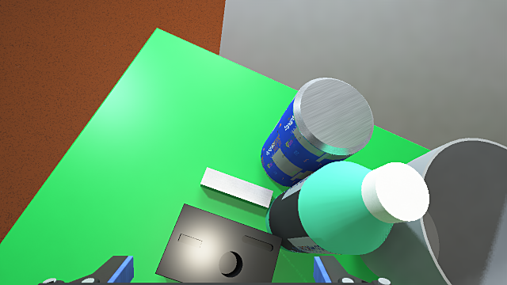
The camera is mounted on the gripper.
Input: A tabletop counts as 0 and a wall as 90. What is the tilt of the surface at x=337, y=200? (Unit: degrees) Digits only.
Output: 62
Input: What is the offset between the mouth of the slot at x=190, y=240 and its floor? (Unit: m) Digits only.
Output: 0.008
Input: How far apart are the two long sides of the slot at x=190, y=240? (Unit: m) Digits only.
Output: 0.006
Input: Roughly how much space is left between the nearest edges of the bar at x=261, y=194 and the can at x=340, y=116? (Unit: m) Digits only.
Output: 0.013
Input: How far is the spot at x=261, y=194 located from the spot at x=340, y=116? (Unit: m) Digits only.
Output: 0.121
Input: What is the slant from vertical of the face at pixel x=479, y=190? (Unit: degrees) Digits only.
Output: 8
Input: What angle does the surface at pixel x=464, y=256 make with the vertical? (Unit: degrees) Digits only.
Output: 12
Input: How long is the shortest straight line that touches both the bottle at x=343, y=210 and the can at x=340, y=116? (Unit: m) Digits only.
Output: 0.005
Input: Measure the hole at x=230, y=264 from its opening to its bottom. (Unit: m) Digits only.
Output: 0.037
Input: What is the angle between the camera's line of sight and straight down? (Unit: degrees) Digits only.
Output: 24
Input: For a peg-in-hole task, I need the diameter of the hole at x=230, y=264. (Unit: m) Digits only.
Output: 0.020
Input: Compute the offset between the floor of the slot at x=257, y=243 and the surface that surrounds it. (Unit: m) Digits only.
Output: 0.005
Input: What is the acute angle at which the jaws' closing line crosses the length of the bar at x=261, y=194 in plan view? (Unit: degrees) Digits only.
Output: 17
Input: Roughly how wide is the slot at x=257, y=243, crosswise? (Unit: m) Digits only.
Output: 0.006
